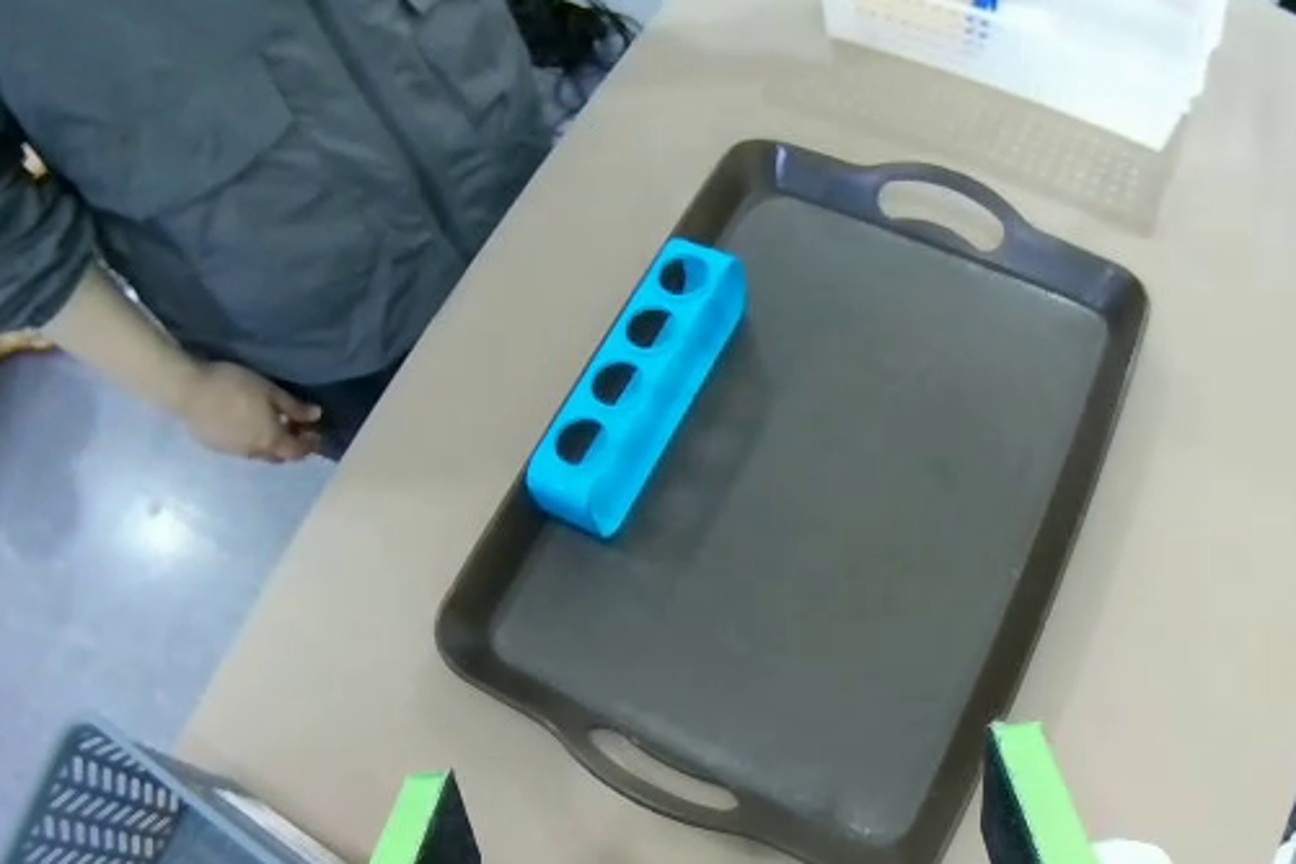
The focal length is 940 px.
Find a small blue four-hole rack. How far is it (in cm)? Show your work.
Position in the image: (637, 384)
Endpoints: (562, 517), (717, 249)
Apparent size = √((717 - 562)² + (517 - 249)²) = 310 px
Real size ≈ 17.4 cm
Distance from the camera = focal length · real size / apparent size = 940 · 17.4 / 310 = 52.8 cm
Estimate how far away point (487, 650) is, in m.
0.506
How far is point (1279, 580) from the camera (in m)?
0.453
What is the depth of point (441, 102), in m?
0.599
